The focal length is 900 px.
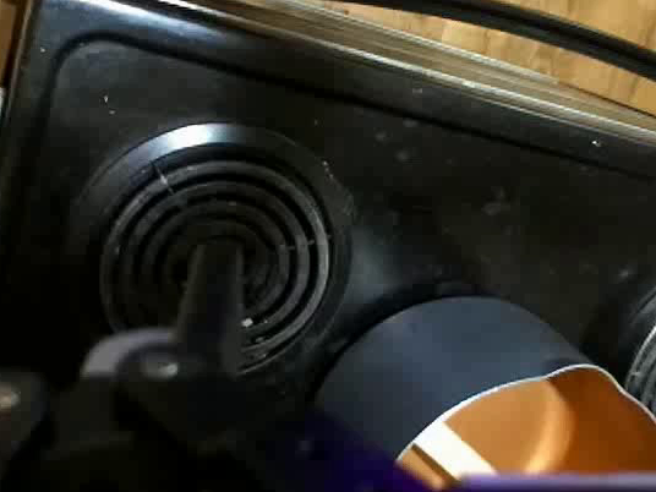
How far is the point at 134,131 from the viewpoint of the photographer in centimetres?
53.4

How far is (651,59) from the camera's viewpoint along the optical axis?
691 millimetres

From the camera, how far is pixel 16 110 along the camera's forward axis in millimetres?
510

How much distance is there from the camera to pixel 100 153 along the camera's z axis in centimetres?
53.4

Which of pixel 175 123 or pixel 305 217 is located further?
pixel 305 217

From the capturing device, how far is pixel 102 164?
0.537m

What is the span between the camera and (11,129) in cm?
51.5

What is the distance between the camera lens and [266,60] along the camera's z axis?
53.8cm

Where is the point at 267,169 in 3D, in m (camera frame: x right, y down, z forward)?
(-0.038, -0.049, 0.564)

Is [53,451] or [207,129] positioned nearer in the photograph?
[53,451]

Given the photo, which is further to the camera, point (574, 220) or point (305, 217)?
point (574, 220)

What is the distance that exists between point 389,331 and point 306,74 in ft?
0.595

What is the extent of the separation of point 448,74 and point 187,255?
0.208m

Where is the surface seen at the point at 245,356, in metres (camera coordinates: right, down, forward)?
(-0.056, 0.074, 0.609)

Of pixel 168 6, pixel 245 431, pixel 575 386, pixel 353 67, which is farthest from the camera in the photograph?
pixel 575 386

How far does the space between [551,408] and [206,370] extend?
0.628m

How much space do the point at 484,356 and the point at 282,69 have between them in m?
0.213

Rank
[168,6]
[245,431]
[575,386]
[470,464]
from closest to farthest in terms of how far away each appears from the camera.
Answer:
1. [245,431]
2. [168,6]
3. [470,464]
4. [575,386]

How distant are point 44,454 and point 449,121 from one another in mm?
509

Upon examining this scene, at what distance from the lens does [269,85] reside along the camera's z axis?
0.548 metres

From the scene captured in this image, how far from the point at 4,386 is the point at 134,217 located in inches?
17.69

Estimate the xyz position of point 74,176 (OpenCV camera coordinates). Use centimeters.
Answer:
(-15.3, -4.2, 53.5)

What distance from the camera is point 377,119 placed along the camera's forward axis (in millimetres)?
579
